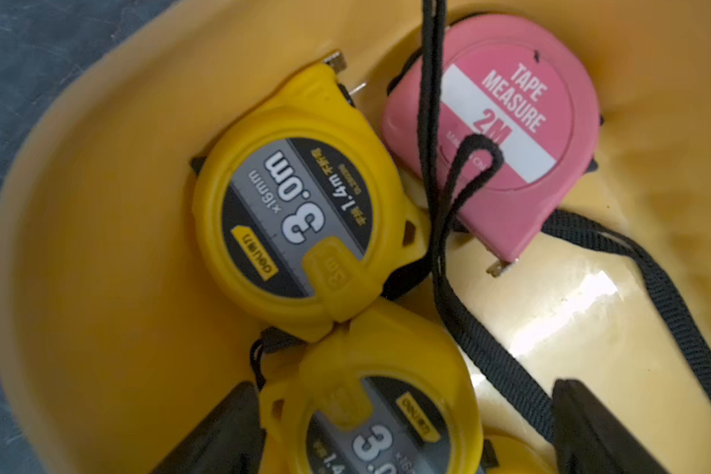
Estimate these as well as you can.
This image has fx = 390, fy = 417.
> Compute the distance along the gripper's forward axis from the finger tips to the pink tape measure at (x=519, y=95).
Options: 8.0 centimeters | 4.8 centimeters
4.8 centimeters
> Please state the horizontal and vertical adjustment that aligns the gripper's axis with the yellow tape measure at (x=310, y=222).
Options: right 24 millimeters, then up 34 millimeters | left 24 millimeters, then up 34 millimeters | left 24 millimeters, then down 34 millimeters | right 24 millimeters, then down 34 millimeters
left 24 millimeters, then up 34 millimeters
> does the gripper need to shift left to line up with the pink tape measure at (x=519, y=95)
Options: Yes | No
No
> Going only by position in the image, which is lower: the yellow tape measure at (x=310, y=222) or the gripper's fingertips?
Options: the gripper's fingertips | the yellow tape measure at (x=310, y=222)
the gripper's fingertips
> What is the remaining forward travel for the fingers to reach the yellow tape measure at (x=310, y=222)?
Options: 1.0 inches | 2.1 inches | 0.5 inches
1.0 inches
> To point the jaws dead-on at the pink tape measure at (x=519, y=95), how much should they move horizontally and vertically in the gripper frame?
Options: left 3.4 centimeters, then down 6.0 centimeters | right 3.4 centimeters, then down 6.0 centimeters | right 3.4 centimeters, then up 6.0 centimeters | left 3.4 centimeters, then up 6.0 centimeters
right 3.4 centimeters, then up 6.0 centimeters
